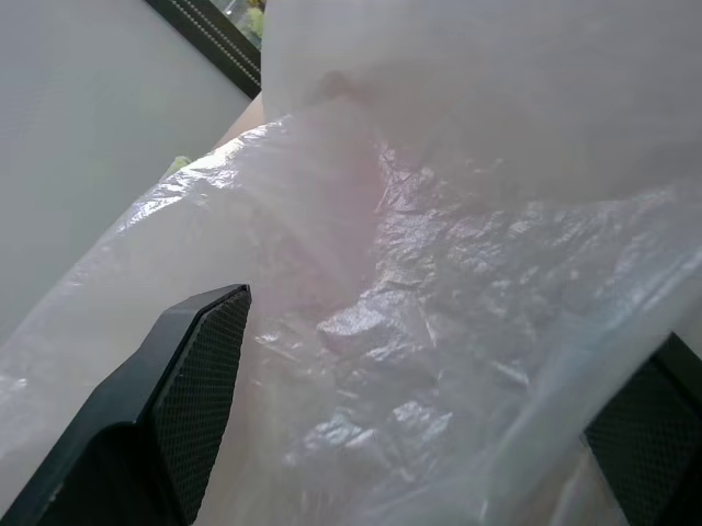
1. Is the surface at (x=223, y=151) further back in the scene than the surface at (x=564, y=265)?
yes
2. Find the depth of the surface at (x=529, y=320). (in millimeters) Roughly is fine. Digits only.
80
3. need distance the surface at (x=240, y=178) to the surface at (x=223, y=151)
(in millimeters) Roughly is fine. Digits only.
19
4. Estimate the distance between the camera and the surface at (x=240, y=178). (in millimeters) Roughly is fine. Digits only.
136
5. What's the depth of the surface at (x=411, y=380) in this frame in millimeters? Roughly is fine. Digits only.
86
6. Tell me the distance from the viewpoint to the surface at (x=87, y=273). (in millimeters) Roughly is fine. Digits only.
135
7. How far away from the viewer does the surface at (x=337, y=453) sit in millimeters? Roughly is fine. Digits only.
82
